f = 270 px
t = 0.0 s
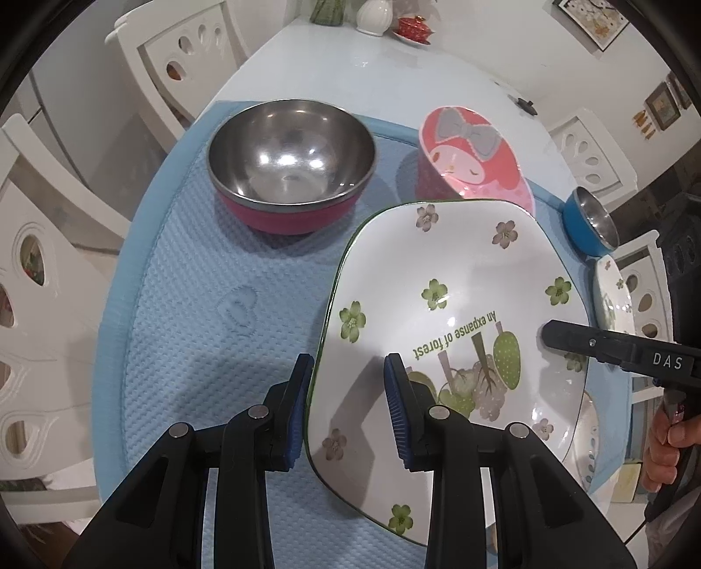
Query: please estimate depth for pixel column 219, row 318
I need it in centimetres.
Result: 17.1cm
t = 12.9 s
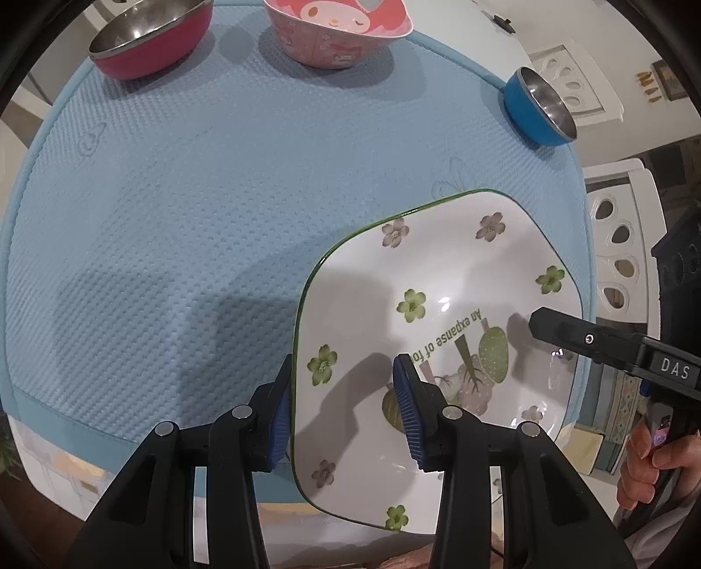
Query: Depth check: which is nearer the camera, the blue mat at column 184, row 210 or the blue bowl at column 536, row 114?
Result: the blue mat
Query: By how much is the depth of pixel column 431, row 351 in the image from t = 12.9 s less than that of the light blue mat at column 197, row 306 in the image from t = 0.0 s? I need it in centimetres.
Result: 2.5cm
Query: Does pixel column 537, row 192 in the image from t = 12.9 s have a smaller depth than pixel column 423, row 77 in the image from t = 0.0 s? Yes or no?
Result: yes
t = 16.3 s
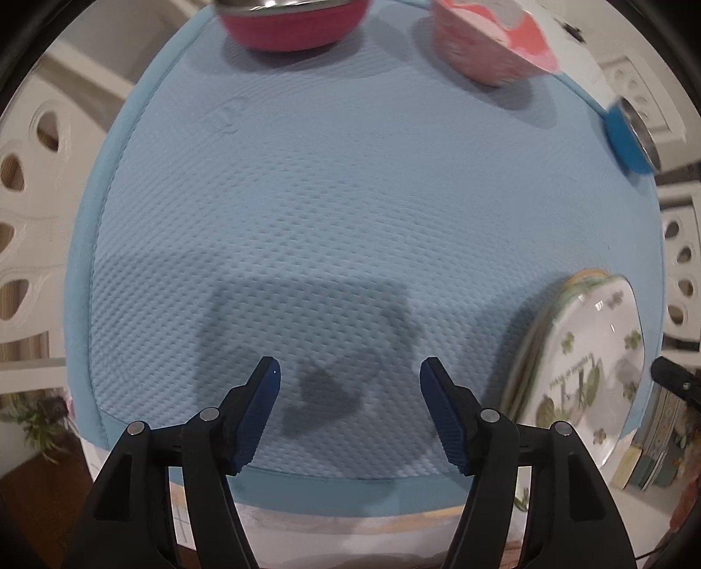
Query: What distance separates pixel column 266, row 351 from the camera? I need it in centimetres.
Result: 14.7cm
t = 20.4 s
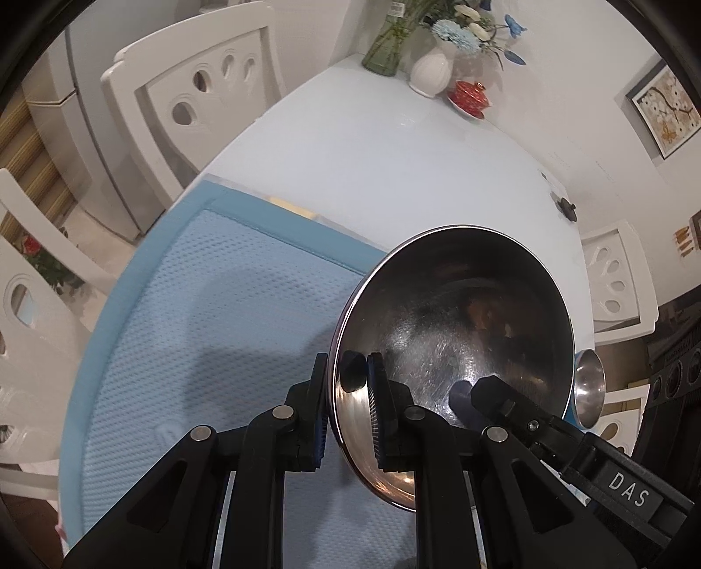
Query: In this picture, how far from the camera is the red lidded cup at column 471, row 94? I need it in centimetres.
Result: 43.9cm
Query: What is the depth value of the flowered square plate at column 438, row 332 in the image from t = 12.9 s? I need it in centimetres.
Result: 14.6cm
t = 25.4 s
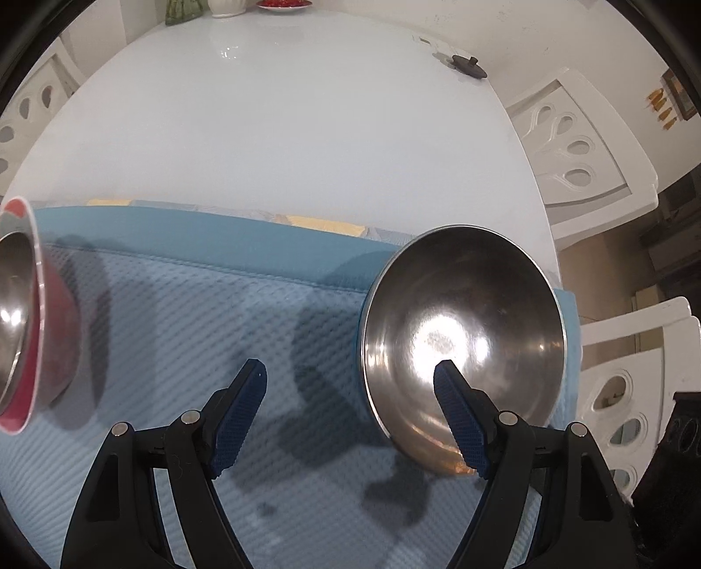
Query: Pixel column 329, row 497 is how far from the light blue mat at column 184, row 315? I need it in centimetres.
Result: 13.0cm
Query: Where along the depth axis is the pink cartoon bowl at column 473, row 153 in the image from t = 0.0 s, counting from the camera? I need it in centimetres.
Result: 24.0cm
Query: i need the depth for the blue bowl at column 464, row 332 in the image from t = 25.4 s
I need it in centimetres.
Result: 14.4cm
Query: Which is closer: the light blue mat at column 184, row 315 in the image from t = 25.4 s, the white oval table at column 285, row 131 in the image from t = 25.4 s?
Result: the light blue mat
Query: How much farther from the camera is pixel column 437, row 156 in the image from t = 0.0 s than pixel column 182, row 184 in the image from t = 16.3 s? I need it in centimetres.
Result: 10.0cm
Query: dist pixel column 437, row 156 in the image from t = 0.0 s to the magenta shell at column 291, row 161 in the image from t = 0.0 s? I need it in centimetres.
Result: 15.1cm
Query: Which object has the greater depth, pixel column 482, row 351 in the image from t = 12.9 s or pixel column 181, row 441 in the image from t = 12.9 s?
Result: pixel column 482, row 351 in the image from t = 12.9 s
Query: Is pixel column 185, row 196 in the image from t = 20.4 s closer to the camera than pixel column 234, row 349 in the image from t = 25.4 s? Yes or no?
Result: no
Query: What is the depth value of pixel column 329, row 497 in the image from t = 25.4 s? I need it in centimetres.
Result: 11.8cm
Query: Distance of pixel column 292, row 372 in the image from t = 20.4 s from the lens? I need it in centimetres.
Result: 20.7cm
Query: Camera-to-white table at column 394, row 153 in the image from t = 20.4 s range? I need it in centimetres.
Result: 35.2cm
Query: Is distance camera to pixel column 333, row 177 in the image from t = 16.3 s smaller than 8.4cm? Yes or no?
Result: no
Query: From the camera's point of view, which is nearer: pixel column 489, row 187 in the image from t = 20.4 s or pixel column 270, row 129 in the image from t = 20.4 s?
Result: pixel column 270, row 129 in the image from t = 20.4 s
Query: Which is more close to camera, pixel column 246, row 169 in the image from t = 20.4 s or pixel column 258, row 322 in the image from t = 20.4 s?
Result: pixel column 258, row 322 in the image from t = 20.4 s
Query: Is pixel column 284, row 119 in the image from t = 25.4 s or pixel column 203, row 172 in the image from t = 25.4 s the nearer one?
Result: pixel column 203, row 172 in the image from t = 25.4 s
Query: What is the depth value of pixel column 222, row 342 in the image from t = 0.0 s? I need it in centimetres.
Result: 16.7cm
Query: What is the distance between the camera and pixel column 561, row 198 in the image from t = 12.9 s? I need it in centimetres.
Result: 26.6cm
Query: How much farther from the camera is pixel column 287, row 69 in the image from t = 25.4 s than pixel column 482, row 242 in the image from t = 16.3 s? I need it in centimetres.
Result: 4.9cm
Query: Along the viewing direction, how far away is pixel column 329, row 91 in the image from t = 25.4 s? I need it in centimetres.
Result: 21.3cm
